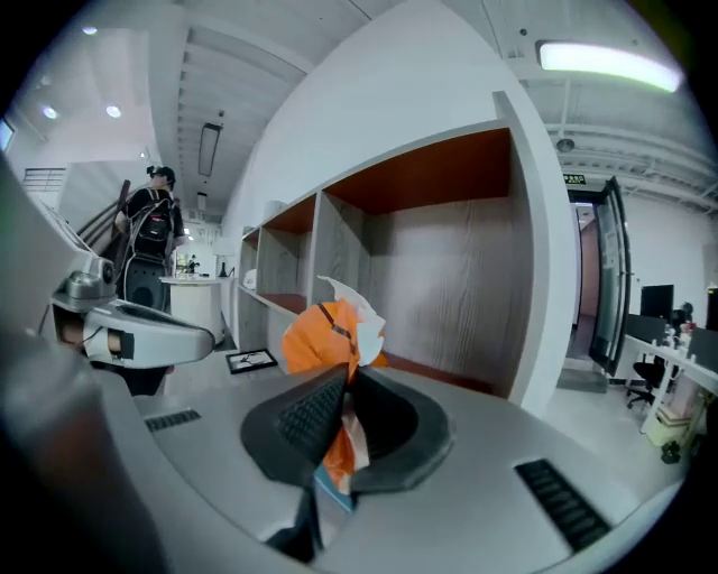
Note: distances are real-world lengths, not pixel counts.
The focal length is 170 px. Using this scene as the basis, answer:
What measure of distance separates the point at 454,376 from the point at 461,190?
0.866ft

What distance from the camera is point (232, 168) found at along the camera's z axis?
2.263 meters

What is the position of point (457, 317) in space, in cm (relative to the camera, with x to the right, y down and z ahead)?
(14.4, 5.1, 22.5)

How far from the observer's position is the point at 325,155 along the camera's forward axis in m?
0.472

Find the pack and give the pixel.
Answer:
(329, 343)

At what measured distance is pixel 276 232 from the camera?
1.569 ft

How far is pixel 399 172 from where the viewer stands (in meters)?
0.179

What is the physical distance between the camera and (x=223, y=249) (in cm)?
134.6

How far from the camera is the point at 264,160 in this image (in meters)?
1.100

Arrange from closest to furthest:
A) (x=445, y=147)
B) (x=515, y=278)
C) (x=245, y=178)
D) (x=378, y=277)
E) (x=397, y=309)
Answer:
(x=445, y=147) → (x=515, y=278) → (x=397, y=309) → (x=378, y=277) → (x=245, y=178)

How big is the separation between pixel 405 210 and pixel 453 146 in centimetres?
16.7

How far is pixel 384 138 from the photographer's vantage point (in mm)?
319

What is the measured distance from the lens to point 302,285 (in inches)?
20.22

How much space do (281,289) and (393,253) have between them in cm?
37.6

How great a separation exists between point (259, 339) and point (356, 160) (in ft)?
2.742

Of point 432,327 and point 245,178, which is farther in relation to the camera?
point 245,178

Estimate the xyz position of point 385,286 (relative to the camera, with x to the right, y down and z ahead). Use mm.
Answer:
(50, 6, 312)

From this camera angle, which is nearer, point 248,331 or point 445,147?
point 445,147
